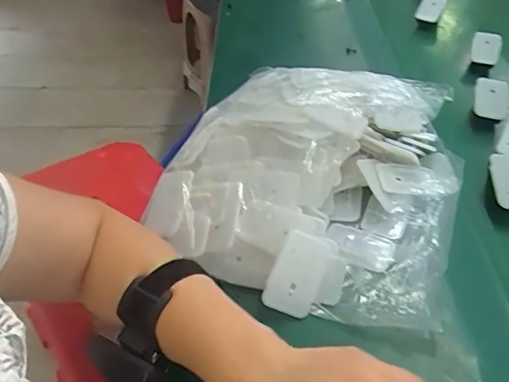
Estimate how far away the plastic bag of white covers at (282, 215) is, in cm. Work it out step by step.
Endpoints: (149, 201), (458, 201)
Actual span ≈ 33.5 cm
Span in the image = 458 − 149 = 309 px
Focal length ≈ 460 px
Distance from the camera = focal length × actual span / span in the image = 460 × 33.5 / 309 = 49.9 cm
